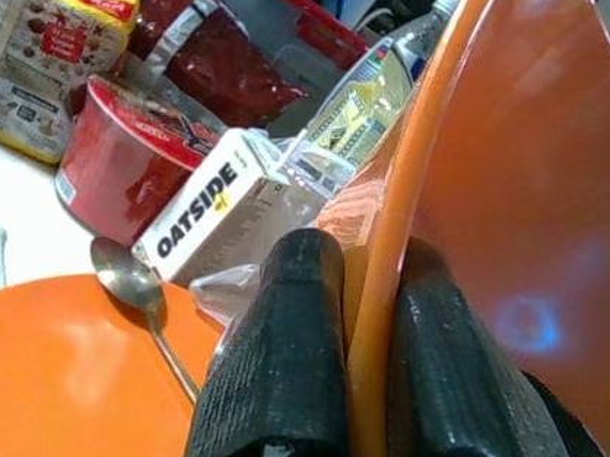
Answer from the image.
Point to the spoon.
Answer:
(x=133, y=297)
Give a pixel on the red cup, and its distance along the optical axis in inches.
Answer:
(x=121, y=156), 15.4 in
